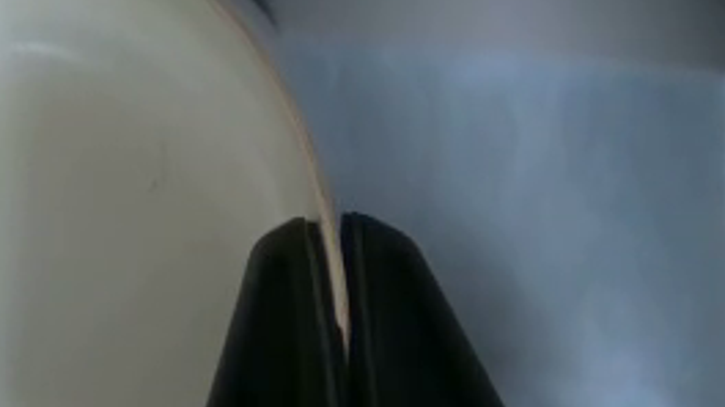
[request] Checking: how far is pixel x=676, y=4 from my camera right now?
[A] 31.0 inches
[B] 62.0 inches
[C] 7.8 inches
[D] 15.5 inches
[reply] [A] 31.0 inches
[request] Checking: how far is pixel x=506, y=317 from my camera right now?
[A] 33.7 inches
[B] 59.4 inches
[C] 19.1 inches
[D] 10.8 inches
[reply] [A] 33.7 inches
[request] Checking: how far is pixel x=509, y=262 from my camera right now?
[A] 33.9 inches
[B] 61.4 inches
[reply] [A] 33.9 inches
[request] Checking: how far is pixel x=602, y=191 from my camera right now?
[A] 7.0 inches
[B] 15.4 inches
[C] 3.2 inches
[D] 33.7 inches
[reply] [D] 33.7 inches
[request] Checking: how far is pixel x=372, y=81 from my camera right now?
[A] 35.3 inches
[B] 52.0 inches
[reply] [A] 35.3 inches
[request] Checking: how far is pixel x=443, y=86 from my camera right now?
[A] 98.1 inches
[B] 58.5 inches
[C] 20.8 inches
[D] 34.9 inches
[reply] [D] 34.9 inches
